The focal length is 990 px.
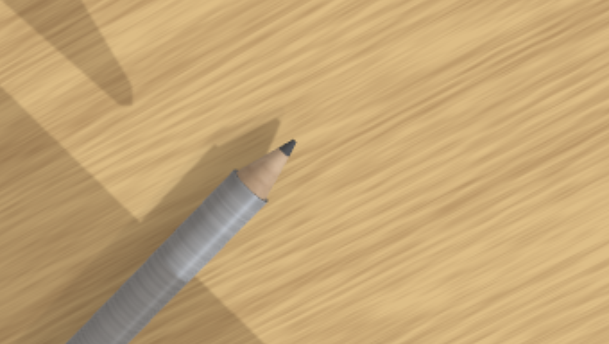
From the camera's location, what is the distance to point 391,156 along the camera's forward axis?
234 millimetres

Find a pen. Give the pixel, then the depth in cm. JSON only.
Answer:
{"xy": [111, 326], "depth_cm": 22.7}

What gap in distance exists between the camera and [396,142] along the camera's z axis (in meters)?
0.233

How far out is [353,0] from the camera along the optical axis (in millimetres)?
222

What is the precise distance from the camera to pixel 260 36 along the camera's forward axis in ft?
0.727
